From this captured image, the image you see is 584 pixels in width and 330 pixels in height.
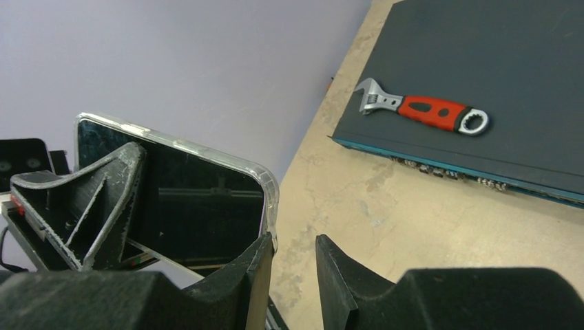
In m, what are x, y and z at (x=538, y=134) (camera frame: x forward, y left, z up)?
(0.294, -0.239, 0.035)

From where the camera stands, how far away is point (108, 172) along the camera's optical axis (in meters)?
0.170

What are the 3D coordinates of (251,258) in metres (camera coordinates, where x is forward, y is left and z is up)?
(0.101, 0.016, -0.030)

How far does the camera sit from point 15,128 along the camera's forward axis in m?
0.519

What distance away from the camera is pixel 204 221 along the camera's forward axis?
0.157 metres

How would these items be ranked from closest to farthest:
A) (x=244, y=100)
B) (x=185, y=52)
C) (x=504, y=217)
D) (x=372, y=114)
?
(x=504, y=217), (x=372, y=114), (x=185, y=52), (x=244, y=100)

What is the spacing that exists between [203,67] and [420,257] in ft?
1.768

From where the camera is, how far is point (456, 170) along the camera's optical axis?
35.0cm

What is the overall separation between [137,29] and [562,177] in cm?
66.9

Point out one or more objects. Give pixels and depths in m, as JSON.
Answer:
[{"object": "red-handled wrench", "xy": [427, 111], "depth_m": 0.395}, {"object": "dark-screened phone", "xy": [200, 200], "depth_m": 0.155}]

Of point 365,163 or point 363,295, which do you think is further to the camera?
point 365,163

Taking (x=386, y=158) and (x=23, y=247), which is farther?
(x=386, y=158)

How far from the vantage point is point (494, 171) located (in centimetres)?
31.4

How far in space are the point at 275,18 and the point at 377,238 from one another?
0.514 m

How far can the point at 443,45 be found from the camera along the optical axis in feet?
1.419

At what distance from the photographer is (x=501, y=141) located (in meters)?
0.319

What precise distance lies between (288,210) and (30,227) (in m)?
0.509

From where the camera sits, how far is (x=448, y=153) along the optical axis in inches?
14.32
